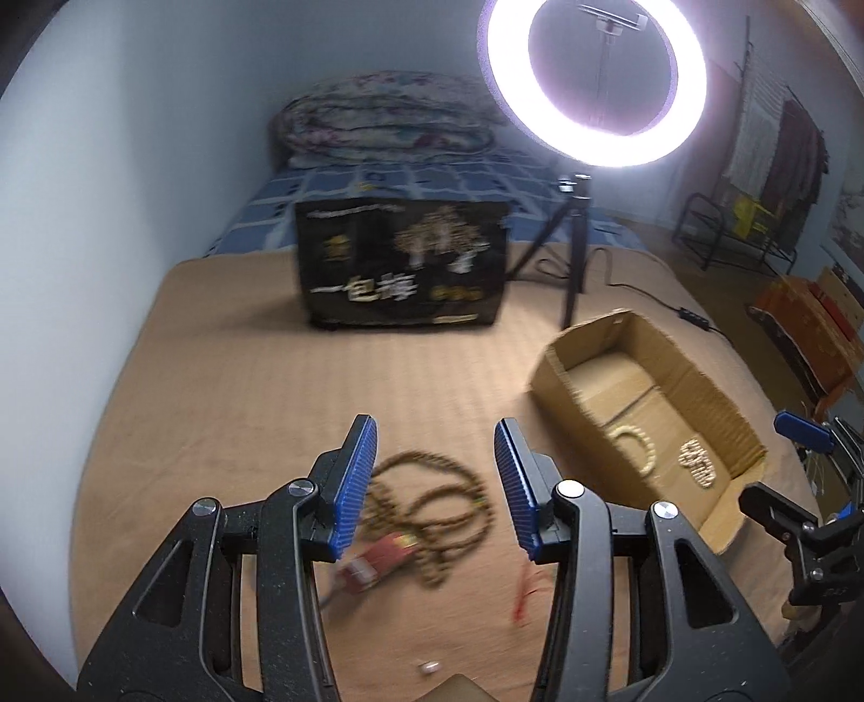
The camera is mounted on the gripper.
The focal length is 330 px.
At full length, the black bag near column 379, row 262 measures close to 228 mm.
